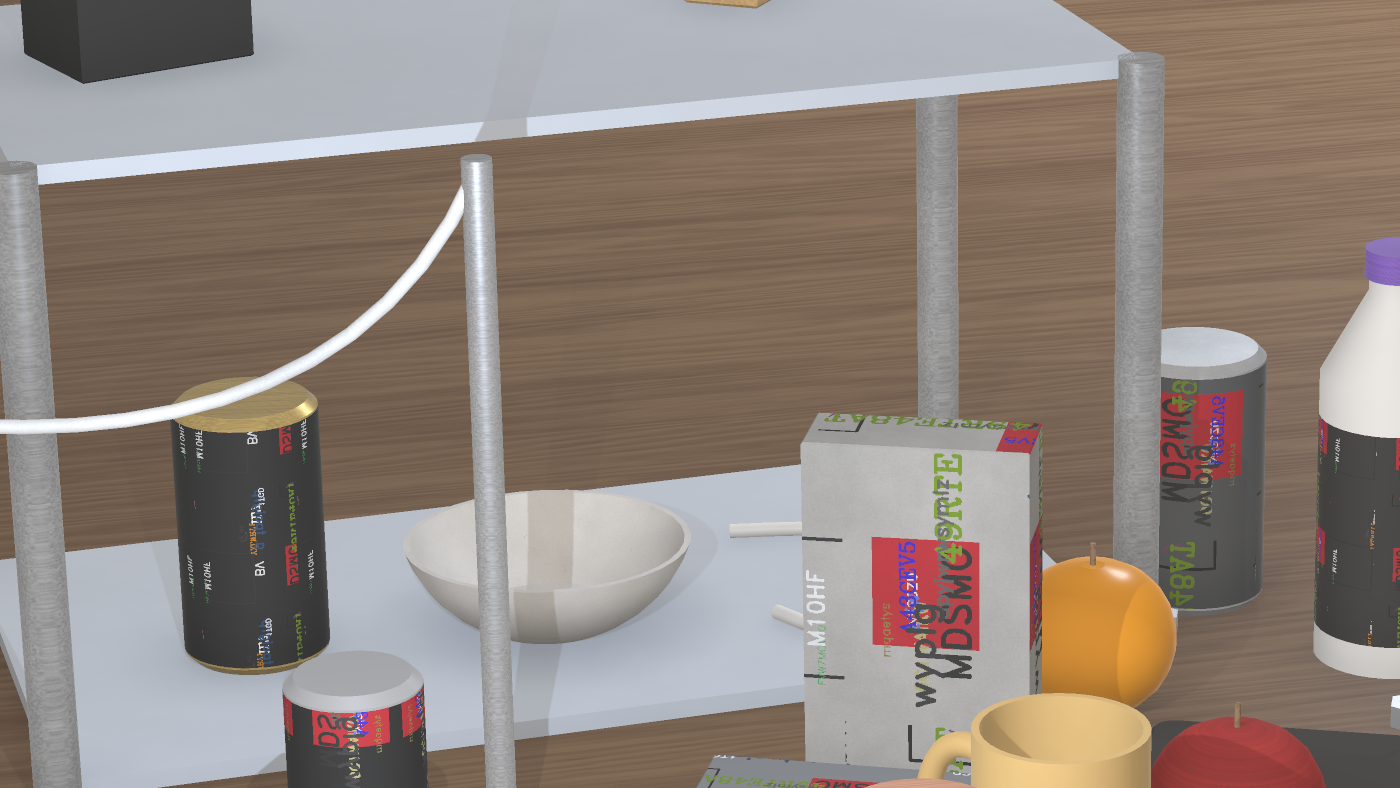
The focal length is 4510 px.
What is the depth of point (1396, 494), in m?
1.989
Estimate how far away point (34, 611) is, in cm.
188.5
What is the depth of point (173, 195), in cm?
278.7
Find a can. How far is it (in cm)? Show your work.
Location: (1211, 469)
Endpoints: (1211, 614), (1214, 328)
Apparent size = √((1214 − 1211)² + (614 − 328)²) = 286 px
Physical size ≈ 13.2 cm
Distance from the camera = focal length × physical size ÷ apparent size = 4510 × 13.2 ÷ 286 = 208.2 cm
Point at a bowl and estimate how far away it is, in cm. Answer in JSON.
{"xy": [555, 561], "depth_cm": 212.3}
